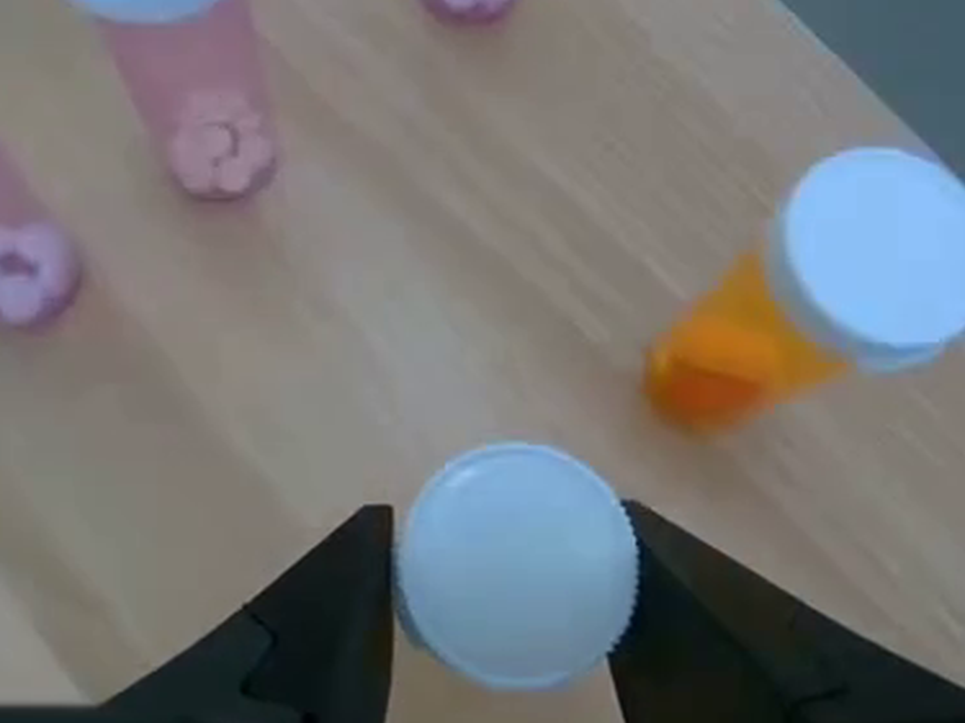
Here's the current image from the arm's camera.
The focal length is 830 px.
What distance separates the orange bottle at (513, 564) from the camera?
It's roughly 9 cm from the lens.
